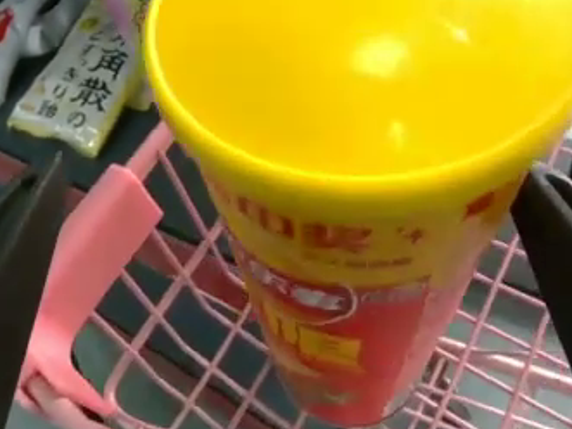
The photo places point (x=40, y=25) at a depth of 61 cm.
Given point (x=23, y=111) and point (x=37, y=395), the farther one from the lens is point (x=23, y=111).
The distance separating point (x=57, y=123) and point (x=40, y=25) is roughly 16 cm.
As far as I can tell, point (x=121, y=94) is 53 cm from the camera.
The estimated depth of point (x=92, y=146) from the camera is 51 cm.
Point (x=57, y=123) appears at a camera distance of 53 cm.
